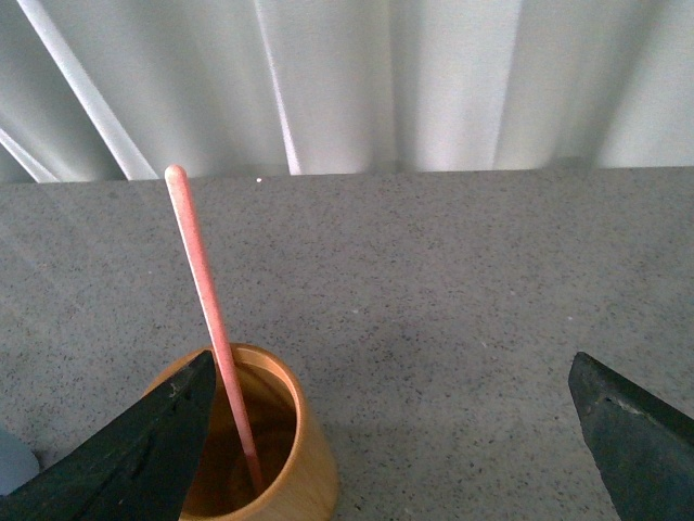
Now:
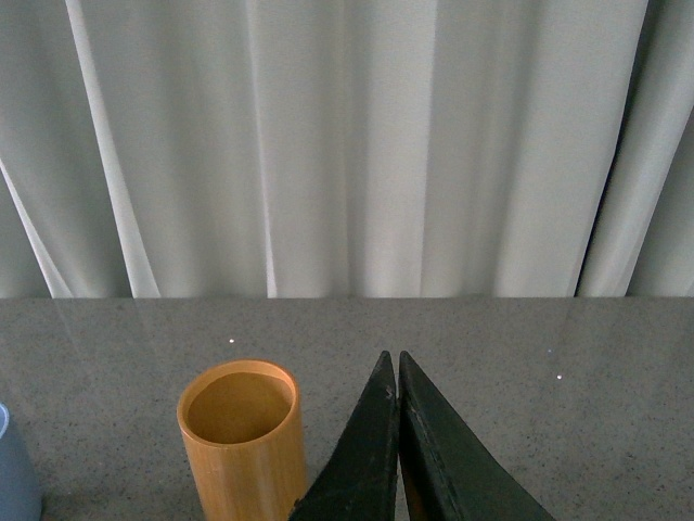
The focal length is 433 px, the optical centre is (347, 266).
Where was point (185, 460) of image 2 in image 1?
hidden
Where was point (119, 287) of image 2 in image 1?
[109, 167]
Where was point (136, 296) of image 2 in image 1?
[130, 178]
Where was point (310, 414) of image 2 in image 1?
[343, 350]
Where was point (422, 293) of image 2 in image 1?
[497, 165]
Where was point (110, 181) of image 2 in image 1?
[35, 24]
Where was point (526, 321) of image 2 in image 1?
[646, 207]
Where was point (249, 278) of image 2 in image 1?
[265, 148]
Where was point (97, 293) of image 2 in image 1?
[84, 176]
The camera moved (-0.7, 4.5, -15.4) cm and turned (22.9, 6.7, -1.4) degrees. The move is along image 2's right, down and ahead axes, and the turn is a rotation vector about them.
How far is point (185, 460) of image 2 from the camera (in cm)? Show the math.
Match in image 1: hidden, so can't triangulate
Depth by eye: about 39.9 cm
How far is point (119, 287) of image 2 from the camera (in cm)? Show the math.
Match in image 1: (109, 167)
Lens distortion: small
Without the rotation = (109, 167) rotated by (-22.9, -6.7, 1.4) degrees = (42, 335)
Disparity in x = 42 - 119 = -77 px
Pixels from centre = 42 - 347 = -305 px
Depth = (focal length * move right - pixels from centre * move ahead) / disparity = (433 * (-0.7) - (-305) * (-15.4)) / (-77) = (-303.1 - 4697) / (-77) = -5000.1 / (-77) = 64.9 cm
